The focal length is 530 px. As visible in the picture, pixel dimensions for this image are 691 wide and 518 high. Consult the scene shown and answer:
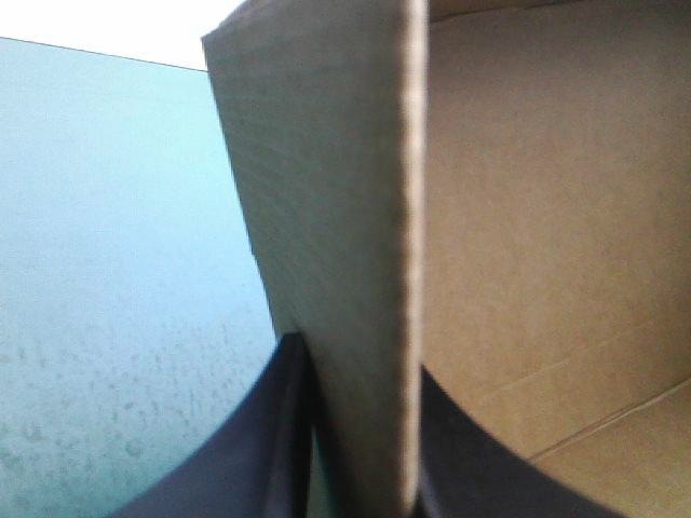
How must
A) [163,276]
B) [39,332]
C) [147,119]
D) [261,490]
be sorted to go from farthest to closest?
1. [147,119]
2. [163,276]
3. [39,332]
4. [261,490]

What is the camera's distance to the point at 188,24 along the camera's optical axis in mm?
577

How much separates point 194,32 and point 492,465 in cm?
59.7

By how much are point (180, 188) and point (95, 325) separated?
0.152 m

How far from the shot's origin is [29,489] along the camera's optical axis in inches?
10.82

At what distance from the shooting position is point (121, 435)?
0.314m

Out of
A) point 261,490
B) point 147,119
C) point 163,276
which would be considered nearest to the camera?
point 261,490

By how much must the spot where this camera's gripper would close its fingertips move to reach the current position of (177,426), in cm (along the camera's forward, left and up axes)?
(21.4, 10.3, -8.9)

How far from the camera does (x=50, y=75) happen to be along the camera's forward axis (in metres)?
0.461

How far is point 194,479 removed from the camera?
66 mm

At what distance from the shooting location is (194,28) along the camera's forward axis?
582mm

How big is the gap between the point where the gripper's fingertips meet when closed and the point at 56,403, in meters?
0.256

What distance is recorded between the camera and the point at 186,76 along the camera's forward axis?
0.567 metres

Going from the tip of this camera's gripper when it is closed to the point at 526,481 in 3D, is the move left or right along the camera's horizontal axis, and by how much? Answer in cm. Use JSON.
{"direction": "right", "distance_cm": 2.1}

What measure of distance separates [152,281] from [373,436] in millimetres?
338

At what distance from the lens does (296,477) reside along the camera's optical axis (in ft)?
0.247

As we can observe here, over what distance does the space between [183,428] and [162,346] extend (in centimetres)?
5.7

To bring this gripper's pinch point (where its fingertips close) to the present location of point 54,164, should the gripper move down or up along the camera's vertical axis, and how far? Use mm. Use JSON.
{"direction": "up", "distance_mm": 83}

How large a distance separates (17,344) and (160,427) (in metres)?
0.096

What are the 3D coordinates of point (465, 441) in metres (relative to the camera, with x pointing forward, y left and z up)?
(0.075, -0.017, -0.029)

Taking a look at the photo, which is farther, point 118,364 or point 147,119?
point 147,119

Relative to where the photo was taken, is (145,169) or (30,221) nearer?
(30,221)

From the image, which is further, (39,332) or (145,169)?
(145,169)

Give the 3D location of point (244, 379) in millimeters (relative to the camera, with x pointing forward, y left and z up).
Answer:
(379, 68, -104)

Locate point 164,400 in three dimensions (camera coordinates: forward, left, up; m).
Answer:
(0.340, 0.112, -0.107)

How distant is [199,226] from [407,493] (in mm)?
398

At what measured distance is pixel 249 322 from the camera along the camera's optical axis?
16.24 inches
